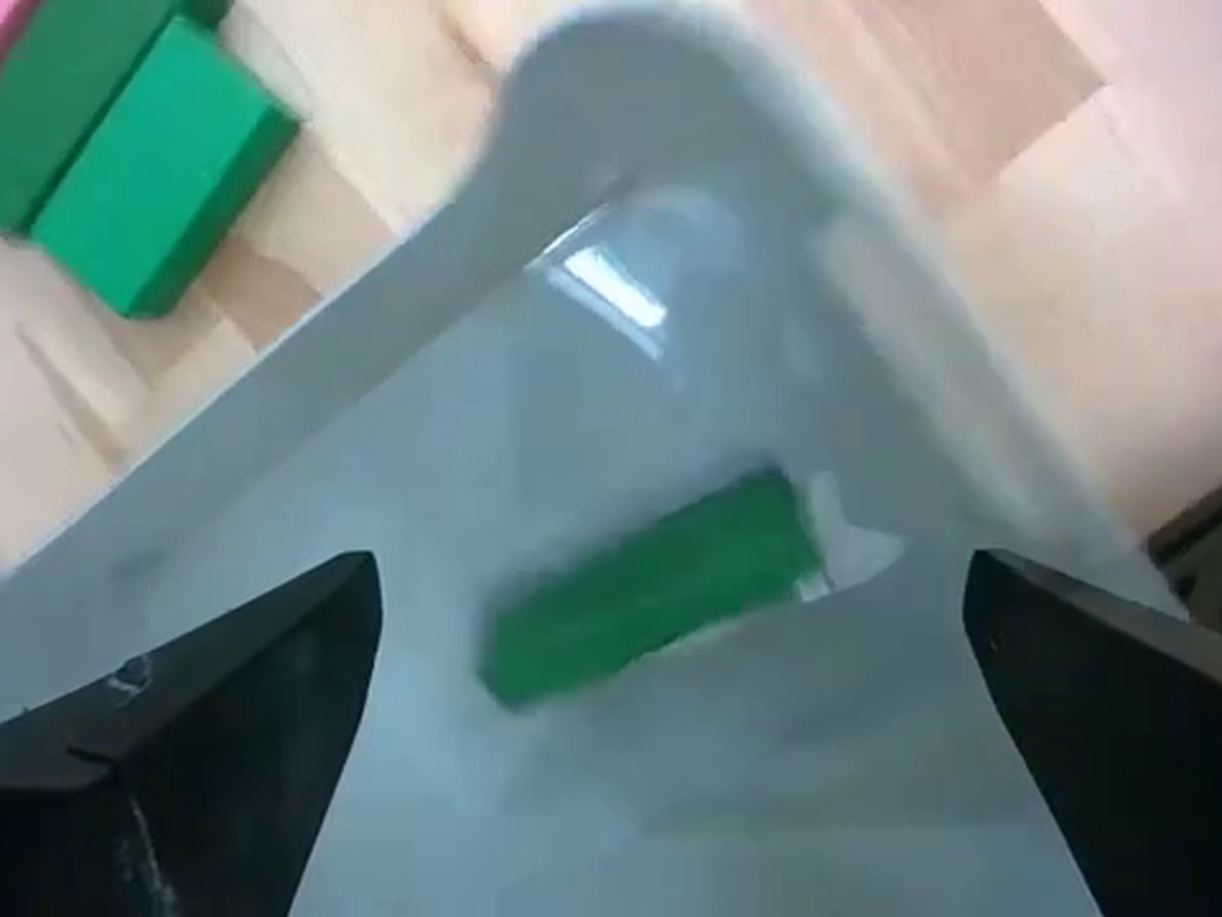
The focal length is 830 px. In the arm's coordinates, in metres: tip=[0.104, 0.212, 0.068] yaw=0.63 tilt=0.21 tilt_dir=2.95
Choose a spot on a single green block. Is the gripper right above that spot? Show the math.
Single green block: at (645, 587)
Going straight down, the gripper lands at: (713, 465)
Offset right in the image ≈ -0.013 m
Offset up in the image ≈ -0.021 m
Image right, in the arm's axes = (cos(yaw), sin(yaw)) = (cos(0.63), sin(0.63)) = (0.808, 0.589)
Image up, in the arm's axes = (-sin(yaw), cos(yaw)) = (-0.589, 0.808)
Move = offset right × image right + offset up × image up = -0.013 × (0.808, 0.589) + (-0.021) × (-0.589, 0.808) = (0.002, -0.025) m
Goal = tip + move = (0.104, 0.212) + (0.002, -0.025) = (0.106, 0.187) m
Distance to move = √(0.002² + (-0.025)²) = 0.025 m
Lined up (within 0.02 m)? 0.025 ≥ 0.02, so no
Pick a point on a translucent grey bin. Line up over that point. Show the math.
Translucent grey bin: at (670, 332)
Going straight down, the gripper lands at: (713, 465)
Offset right in the image ≈ -0.010 m
Offset up in the image ≈ 0.029 m
Image right, in the arm's axes = (cos(yaw), sin(yaw)) = (cos(0.63), sin(0.63)) = (0.808, 0.589)
Image up, in the arm's axes = (-sin(yaw), cos(yaw)) = (-0.589, 0.808)
Move = offset right × image right + offset up × image up = -0.010 × (0.808, 0.589) + 0.029 × (-0.589, 0.808) = (-0.025, 0.018) m
Goal = tip + move = (0.104, 0.212) + (-0.025, 0.018) = (0.079, 0.230) m
Distance to move = √((-0.025)² + 0.018²) = 0.031 m
Lined up before the move (within 0.02 m)? 0.031 ≥ 0.02, so no
